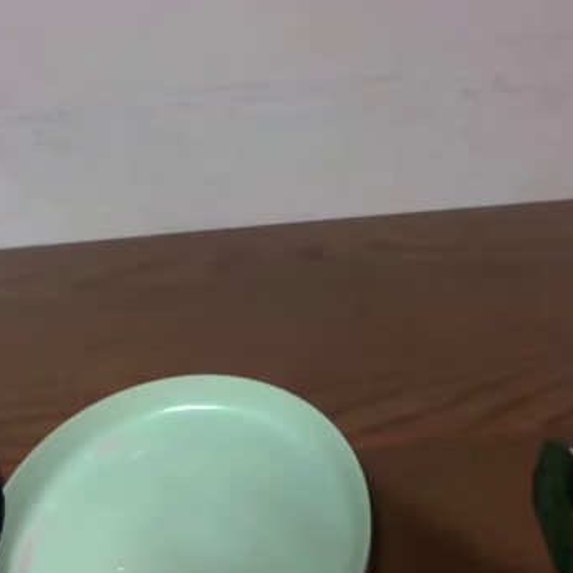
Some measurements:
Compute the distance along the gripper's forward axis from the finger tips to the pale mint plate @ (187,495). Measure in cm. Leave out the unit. 15.2
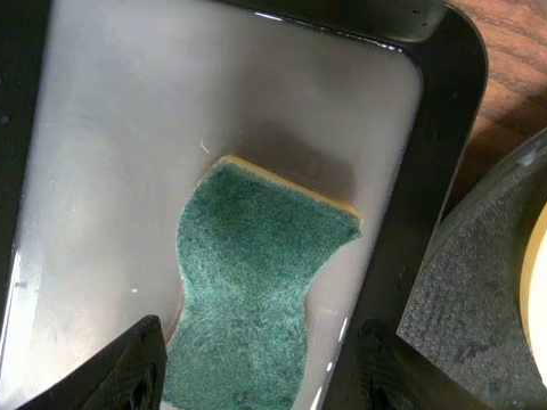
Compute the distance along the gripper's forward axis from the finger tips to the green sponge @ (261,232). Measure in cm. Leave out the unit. 6.0
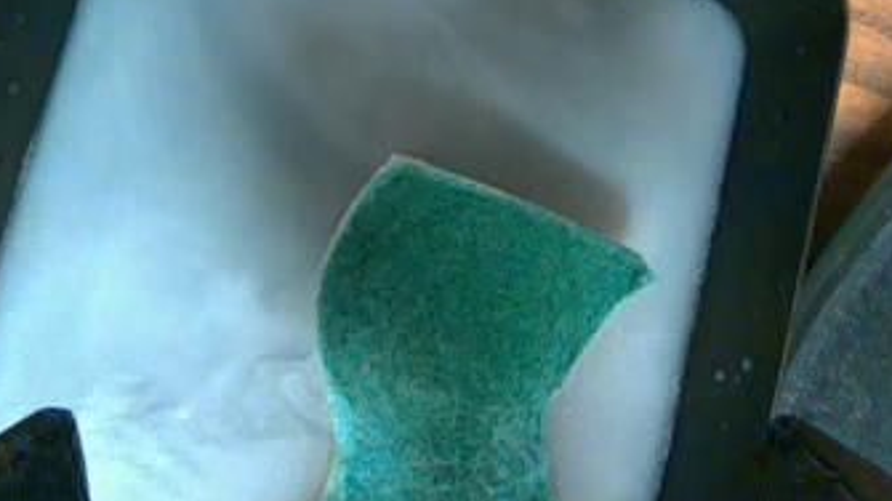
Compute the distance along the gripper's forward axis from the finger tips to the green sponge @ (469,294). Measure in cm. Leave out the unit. 8.4
